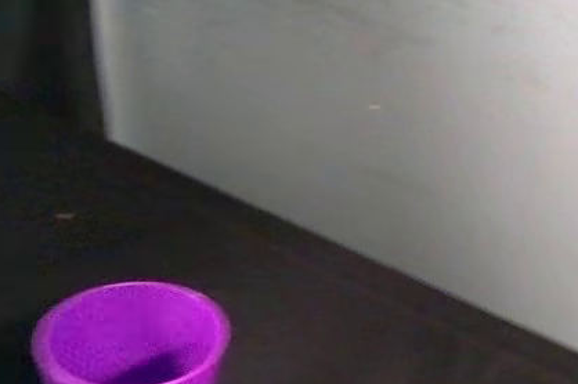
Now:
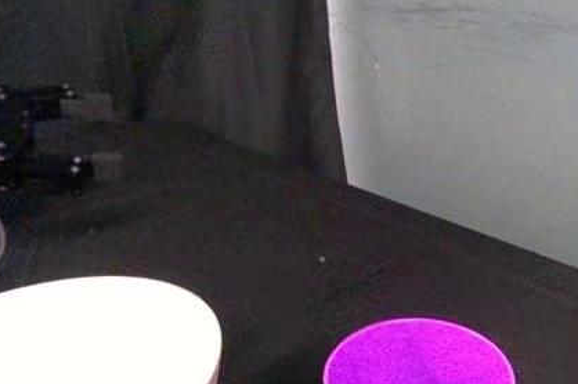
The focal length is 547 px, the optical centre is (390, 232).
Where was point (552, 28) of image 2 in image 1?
[329, 7]
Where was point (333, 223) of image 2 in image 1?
[82, 179]
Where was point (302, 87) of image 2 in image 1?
[55, 19]
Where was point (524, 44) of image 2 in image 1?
[302, 18]
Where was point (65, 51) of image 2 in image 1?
out of view
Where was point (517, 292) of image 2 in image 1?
[268, 257]
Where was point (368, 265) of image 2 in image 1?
[118, 226]
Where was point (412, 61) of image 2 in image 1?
[189, 13]
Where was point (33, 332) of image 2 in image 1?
out of view
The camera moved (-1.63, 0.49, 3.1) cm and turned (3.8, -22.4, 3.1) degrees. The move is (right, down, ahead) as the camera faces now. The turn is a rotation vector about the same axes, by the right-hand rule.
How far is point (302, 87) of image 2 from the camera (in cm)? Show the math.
Match in image 1: (55, 19)
Lens distortion: small
Corrected for the turn = (55, 19) rotated by (-3.8, 22.4, -3.1) degrees = (298, 96)
Disparity in y = 96 - 87 = 9 px, too small to triangulate
Depth by eye: about 89.1 cm
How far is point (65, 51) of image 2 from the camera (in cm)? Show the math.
Match in image 1: out of view, so can't triangulate
Depth by eye: about 76.2 cm
